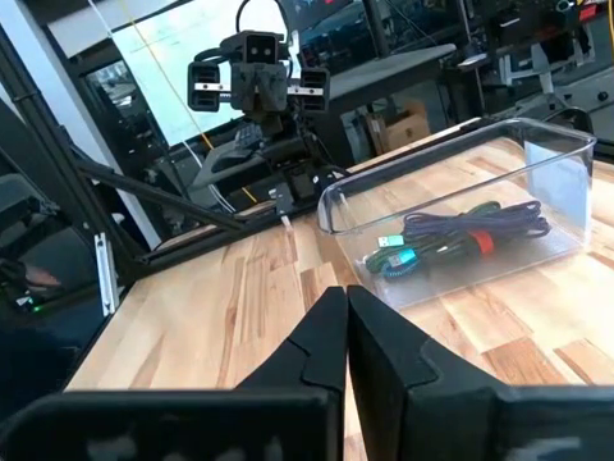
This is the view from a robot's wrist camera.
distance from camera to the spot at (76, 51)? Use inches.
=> About 130.0 in from the camera.
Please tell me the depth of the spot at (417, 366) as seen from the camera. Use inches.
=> Approximately 2.5 in.
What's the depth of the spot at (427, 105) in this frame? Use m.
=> Looks like 3.073 m.
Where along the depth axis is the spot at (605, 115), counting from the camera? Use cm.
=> Around 300.0 cm.
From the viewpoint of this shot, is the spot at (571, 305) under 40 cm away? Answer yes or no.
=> Yes
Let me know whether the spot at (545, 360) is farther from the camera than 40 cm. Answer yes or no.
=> No
